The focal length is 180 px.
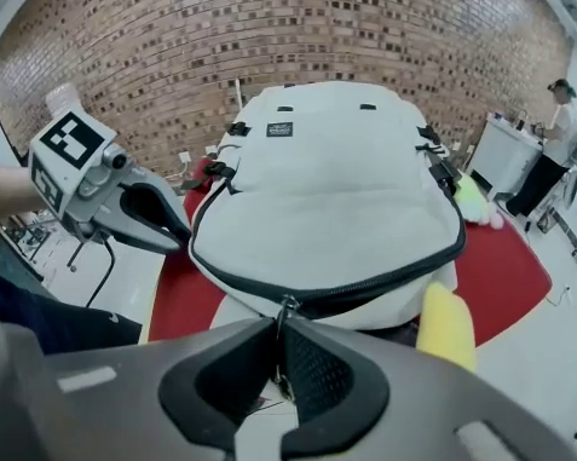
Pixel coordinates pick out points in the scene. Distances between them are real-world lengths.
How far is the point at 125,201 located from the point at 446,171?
1.386 feet

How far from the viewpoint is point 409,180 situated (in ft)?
0.713

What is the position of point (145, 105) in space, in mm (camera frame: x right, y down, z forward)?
(-1046, -922, 973)

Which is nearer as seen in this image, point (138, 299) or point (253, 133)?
point (253, 133)

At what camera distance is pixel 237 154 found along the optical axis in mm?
300

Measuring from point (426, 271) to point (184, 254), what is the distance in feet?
0.893

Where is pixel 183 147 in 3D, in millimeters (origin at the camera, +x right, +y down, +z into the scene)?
(-845, -675, 1269)

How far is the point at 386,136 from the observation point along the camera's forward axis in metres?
0.253

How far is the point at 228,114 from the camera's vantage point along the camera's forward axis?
1.137 m

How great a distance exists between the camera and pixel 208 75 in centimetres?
92.0

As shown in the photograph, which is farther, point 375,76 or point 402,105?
point 375,76

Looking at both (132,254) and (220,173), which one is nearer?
(220,173)

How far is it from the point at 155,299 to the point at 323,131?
343 millimetres

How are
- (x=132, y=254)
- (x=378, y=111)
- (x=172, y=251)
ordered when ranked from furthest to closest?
(x=132, y=254)
(x=378, y=111)
(x=172, y=251)

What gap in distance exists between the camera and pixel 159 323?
16.9 centimetres

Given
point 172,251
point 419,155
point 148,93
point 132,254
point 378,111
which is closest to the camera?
point 172,251

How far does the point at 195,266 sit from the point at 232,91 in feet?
4.283

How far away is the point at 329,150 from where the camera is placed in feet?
0.847

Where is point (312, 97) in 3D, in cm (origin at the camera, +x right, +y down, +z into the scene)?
(4.9, -26.4, 31.4)

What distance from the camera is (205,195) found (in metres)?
0.289

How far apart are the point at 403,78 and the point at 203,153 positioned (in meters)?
1.639

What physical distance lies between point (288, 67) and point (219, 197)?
1213 millimetres

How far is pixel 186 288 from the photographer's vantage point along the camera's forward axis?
0.189 metres
